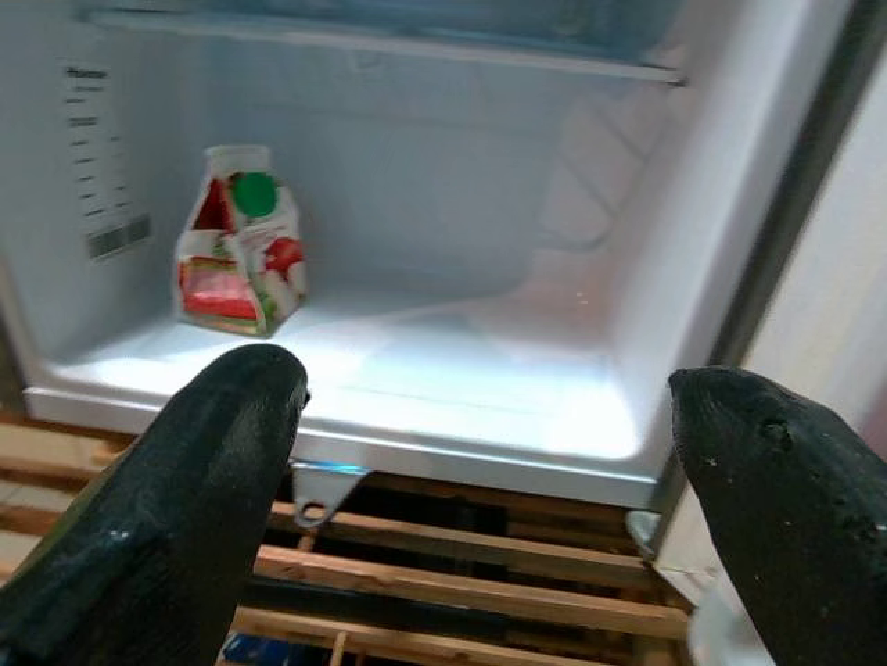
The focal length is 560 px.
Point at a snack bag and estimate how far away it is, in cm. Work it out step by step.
Position in the image: (239, 249)
Opposite edges: (240, 146), (240, 332)
Apparent size = 332 − 146 = 186 px
Real size ≈ 11.9 cm
Depth = focal length × real size / apparent size = 560 × 11.9 / 186 = 35.8 cm
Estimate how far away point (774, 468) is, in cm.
7.2
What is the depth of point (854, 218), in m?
0.170
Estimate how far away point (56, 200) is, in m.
0.320
